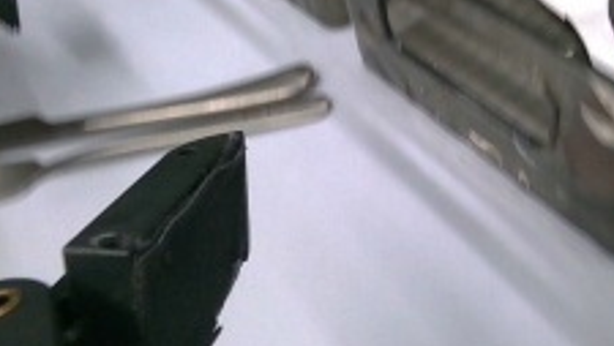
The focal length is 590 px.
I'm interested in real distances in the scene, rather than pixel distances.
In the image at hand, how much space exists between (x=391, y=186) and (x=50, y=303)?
0.166 m

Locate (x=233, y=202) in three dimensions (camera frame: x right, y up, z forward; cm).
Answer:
(-1.1, -0.4, 9.2)

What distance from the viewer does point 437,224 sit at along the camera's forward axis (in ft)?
0.680

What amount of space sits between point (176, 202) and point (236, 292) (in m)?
0.144

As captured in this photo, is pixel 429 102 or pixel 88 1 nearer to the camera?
pixel 429 102

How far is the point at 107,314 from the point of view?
0.069m

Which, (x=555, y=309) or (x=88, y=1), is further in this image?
(x=88, y=1)

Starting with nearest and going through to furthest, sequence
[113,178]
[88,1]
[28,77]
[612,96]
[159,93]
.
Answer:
[612,96], [113,178], [159,93], [28,77], [88,1]

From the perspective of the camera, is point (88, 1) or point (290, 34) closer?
point (290, 34)

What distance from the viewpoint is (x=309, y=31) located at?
294 mm

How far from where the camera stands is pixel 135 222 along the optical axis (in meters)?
0.073

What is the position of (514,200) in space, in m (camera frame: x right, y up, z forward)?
(0.074, -0.010, 0.203)

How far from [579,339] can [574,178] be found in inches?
1.88

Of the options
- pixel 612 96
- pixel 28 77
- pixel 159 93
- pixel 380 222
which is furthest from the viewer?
pixel 28 77

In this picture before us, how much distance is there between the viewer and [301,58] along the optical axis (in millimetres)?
282

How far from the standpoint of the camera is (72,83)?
0.319 meters

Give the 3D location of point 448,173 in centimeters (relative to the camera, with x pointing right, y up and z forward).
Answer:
(5.4, 0.0, 21.9)

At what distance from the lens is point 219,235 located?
8.8cm

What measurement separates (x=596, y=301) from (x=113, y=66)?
0.255 m

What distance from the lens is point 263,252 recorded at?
22.2 centimetres

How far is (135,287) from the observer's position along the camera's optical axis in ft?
0.221

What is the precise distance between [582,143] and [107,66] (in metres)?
0.246

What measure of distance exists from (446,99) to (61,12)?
256 millimetres
